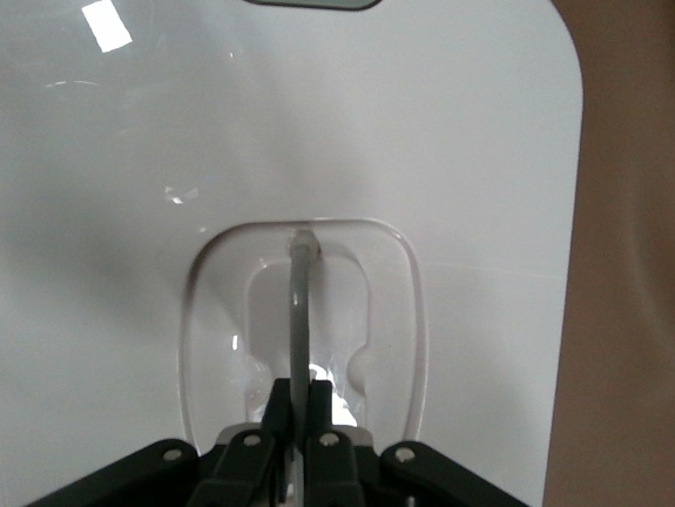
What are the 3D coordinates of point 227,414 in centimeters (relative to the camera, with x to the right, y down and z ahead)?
(-4.3, 6.3, 17.6)

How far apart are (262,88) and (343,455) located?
0.118 metres

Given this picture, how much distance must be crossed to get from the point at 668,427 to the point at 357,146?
2.148 ft

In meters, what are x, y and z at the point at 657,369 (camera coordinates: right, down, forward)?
(0.398, 0.144, 0.568)

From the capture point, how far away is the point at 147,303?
164 mm

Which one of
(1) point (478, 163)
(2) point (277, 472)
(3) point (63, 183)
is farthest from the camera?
(1) point (478, 163)

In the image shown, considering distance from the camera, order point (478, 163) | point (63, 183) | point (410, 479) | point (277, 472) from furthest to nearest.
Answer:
point (478, 163), point (63, 183), point (277, 472), point (410, 479)

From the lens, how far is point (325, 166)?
16.6 centimetres

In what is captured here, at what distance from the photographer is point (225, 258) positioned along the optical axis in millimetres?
167

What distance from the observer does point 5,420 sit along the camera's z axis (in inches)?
6.34

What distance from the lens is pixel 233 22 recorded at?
0.148 meters

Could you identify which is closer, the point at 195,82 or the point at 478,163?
the point at 195,82

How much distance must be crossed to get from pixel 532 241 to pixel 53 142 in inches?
7.04

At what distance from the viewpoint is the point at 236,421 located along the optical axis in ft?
0.580

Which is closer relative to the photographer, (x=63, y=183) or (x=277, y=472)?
(x=277, y=472)

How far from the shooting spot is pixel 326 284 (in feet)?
0.582

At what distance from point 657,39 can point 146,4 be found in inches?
20.48

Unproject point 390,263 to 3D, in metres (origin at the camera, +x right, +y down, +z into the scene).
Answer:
(0.021, 0.004, 0.180)

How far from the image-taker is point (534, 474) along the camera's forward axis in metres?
0.207

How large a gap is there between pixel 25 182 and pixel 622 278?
58.5cm

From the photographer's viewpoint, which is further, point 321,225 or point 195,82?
point 321,225

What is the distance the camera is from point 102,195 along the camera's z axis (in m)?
0.153

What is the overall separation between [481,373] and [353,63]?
0.134 m
